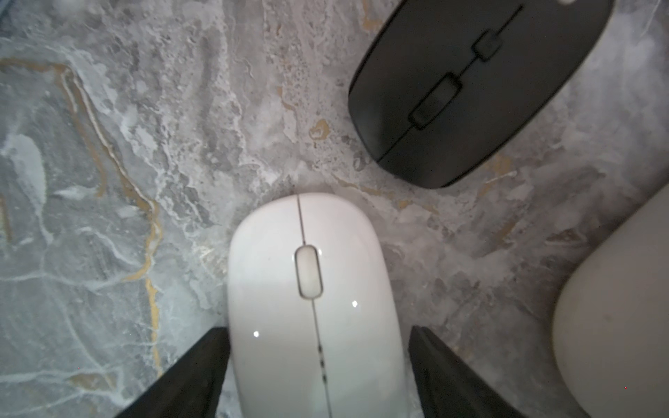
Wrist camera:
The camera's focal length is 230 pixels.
The white mouse at (317, 341) is located 2.4 cm from the end effector's fingertips.
Moving straight along its axis, the tool tip reaches the level of the black mouse at (463, 67) after 2.4 cm.
On the wrist cam picture, the black mouse at (463, 67) is away from where the fingers aim, vertically, by 9.2 cm up.
